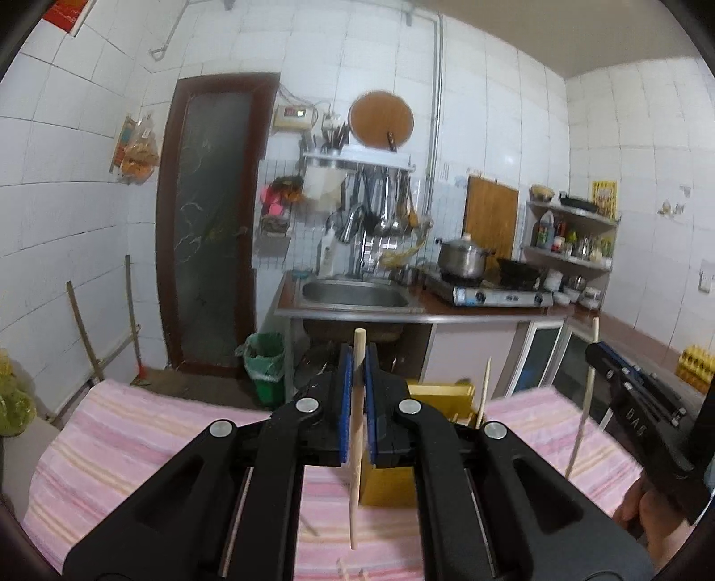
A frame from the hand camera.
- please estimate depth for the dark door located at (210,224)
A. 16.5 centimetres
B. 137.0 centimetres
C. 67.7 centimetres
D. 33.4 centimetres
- B. 137.0 centimetres
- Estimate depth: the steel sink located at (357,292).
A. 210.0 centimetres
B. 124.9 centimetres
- B. 124.9 centimetres
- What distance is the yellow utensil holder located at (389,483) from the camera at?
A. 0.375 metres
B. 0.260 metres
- B. 0.260 metres
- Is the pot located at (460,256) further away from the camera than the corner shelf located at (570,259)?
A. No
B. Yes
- A. No
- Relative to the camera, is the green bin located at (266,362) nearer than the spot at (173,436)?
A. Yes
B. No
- B. No
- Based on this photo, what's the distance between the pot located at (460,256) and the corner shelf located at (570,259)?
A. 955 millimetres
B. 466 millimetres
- A. 955 millimetres
